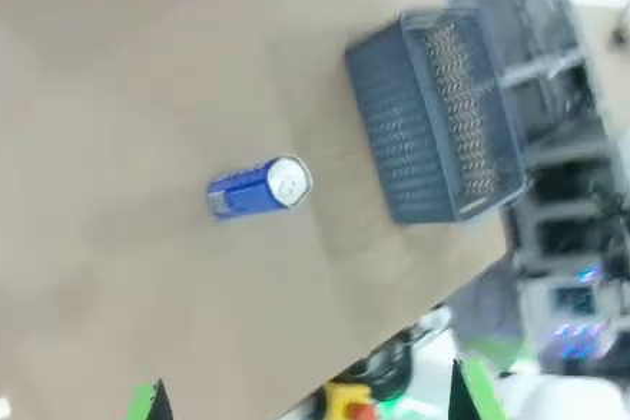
From the image, the width of the blue can at column 277, row 185 is estimated at 0.048 metres.
The distance between the lens and the blue can at column 277, row 185 is 0.499 metres.
